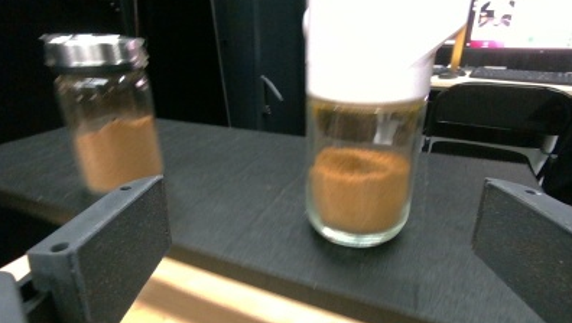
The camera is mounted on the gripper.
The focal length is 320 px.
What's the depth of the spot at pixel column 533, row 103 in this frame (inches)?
40.8 in.
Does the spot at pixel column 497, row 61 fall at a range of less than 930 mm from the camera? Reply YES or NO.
NO.
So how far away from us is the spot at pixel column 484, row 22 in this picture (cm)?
151.0 cm.
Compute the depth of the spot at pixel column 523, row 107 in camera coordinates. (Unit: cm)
105.3 cm.
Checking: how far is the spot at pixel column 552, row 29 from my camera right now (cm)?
142.1 cm.
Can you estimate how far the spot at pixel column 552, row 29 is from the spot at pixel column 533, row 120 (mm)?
695 mm.
